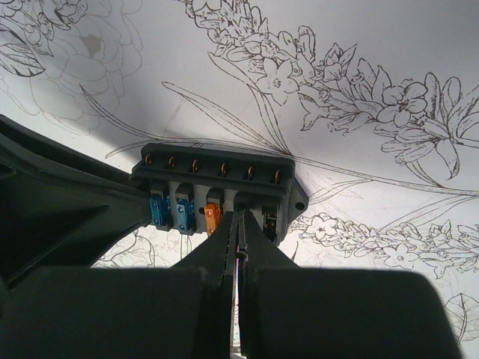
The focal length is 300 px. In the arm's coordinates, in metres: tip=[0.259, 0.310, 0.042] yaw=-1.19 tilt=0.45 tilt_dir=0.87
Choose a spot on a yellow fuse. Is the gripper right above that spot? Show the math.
Yellow fuse: at (213, 213)
Spot straight below the gripper: (236, 203)
Offset right in the image ≈ -0.011 m
Offset up in the image ≈ -0.003 m
Image right, in the arm's axes = (cos(yaw), sin(yaw)) = (cos(-1.19), sin(-1.19)) = (0.372, -0.928)
Image up, in the arm's axes = (-sin(yaw), cos(yaw)) = (0.928, 0.372)
Move = offset right * image right + offset up * image up = -0.011 * (0.372, -0.928) + (-0.003) * (0.928, 0.372) = (-0.007, 0.009) m
Goal = tip + move = (0.259, 0.310) + (-0.007, 0.009) = (0.252, 0.319) m
Length of the move = sqrt((-0.007)^2 + 0.009^2) = 0.011 m
Lined up (within 0.02 m)? 0.011 < 0.02, so yes
